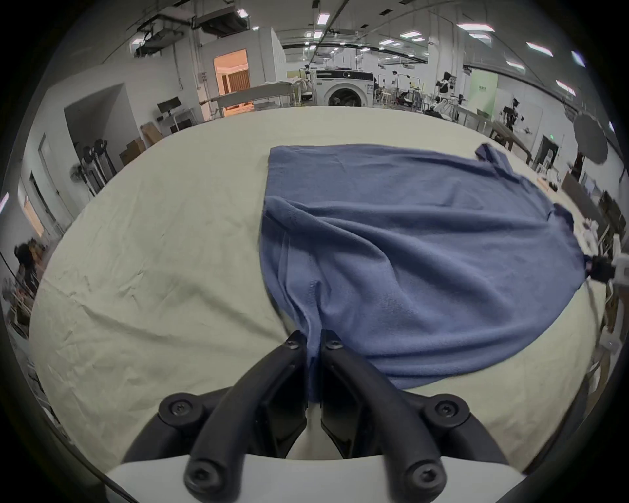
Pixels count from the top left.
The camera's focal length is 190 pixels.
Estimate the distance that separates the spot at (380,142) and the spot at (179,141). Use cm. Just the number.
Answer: 66.8
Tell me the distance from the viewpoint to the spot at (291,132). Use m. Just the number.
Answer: 0.355
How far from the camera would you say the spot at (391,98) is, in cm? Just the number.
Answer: 546.0
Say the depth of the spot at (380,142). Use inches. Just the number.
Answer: 11.9
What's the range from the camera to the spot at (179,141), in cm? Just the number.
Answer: 47.6
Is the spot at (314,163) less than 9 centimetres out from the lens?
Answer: no
